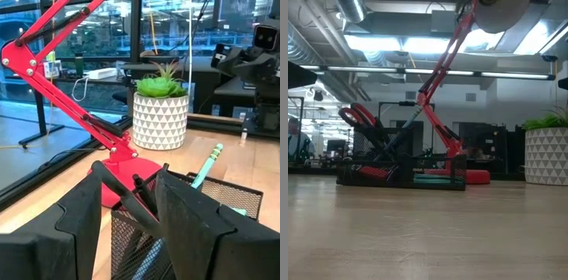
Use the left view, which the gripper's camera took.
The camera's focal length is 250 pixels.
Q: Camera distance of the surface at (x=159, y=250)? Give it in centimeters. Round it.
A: 24cm.
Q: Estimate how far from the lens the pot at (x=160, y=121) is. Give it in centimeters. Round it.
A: 59cm.
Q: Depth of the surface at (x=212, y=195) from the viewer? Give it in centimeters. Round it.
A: 40cm.
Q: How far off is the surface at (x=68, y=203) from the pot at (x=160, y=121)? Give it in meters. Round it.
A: 0.52m.
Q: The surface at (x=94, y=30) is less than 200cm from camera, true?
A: No.
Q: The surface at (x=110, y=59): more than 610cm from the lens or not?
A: No.
